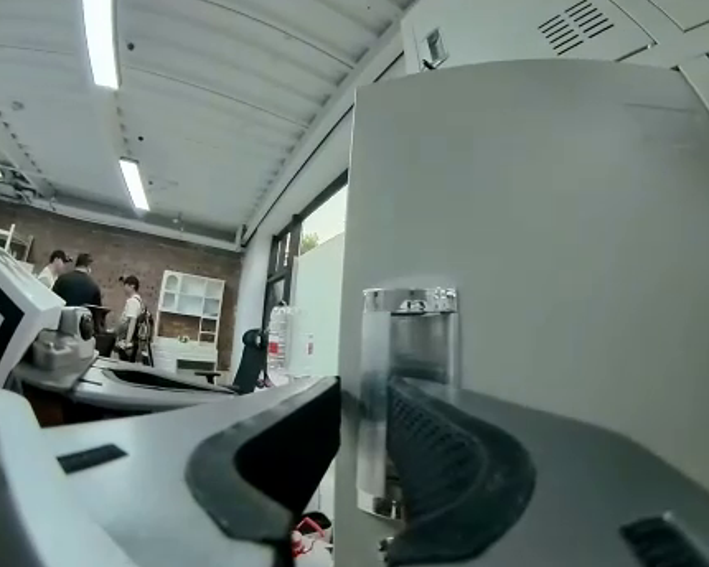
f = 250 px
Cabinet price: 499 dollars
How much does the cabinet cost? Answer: 499 dollars
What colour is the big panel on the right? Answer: Grey
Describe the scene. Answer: A gripper with two dark-padded fingers faces a large panel with a shiny metal handle. Behind it is a room with a brick wall, a white shelf unit and a few people standing on the left. Long lights hang on the white ceiling, and there is a window near the middle.
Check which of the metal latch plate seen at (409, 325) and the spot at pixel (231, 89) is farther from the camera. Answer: the spot at pixel (231, 89)
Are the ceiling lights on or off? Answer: The ceiling lights are on.
